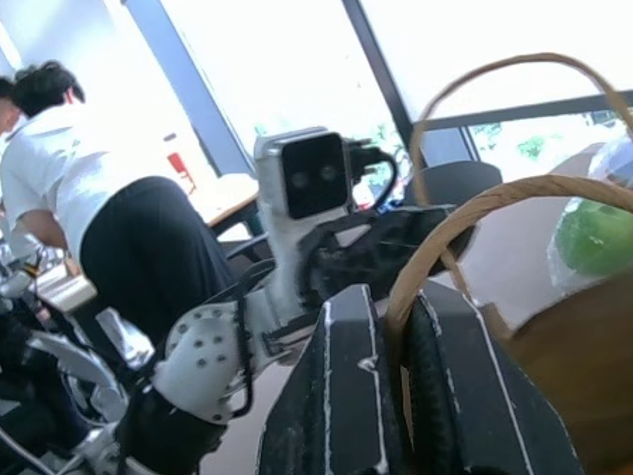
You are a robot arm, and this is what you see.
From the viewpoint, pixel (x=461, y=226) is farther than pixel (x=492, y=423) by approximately 3.7 cm.
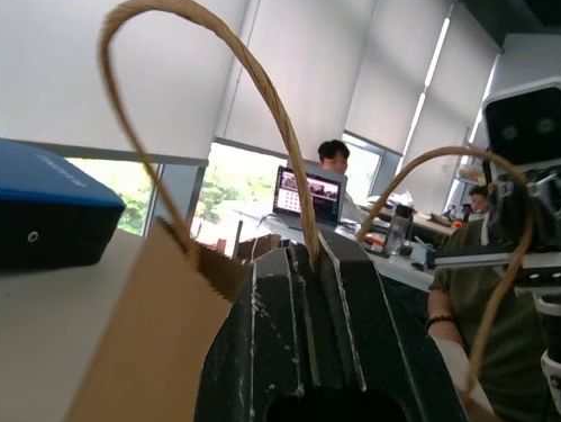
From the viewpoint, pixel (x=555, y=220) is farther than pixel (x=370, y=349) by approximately 15.5 cm.
